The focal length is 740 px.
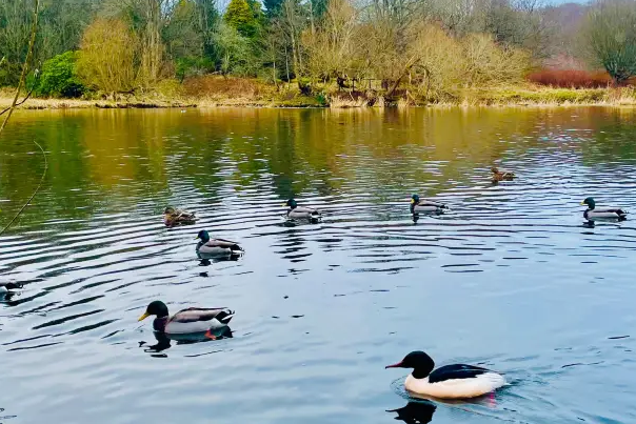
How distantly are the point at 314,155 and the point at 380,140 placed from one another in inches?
226

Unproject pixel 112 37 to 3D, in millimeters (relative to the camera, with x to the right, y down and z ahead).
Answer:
(-16316, -13913, 59250)

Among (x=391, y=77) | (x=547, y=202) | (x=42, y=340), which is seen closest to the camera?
(x=42, y=340)

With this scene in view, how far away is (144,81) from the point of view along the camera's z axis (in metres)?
61.7

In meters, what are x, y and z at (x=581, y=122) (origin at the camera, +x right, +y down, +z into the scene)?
(14.89, -5.05, 40.60)

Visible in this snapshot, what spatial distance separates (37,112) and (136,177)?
37.7 m

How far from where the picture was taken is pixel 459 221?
1638 centimetres

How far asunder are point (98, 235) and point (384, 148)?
55.0 ft

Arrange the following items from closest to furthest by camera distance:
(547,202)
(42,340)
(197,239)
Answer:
1. (42,340)
2. (197,239)
3. (547,202)

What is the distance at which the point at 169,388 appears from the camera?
326 inches

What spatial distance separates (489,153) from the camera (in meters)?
28.2

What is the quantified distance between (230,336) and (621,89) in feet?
183

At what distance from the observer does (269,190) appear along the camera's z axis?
70.6 feet

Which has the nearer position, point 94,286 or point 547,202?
point 94,286

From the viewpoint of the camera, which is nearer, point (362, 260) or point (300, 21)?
point (362, 260)

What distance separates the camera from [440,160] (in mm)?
26601

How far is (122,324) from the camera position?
33.7 ft

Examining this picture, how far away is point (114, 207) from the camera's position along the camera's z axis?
62.3 ft

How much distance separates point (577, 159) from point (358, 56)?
35428 mm

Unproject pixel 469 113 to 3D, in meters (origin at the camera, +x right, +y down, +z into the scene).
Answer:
(10.35, -6.78, 49.73)

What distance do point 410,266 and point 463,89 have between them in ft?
155

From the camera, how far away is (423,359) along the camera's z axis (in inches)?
308

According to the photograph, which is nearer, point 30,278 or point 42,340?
point 42,340
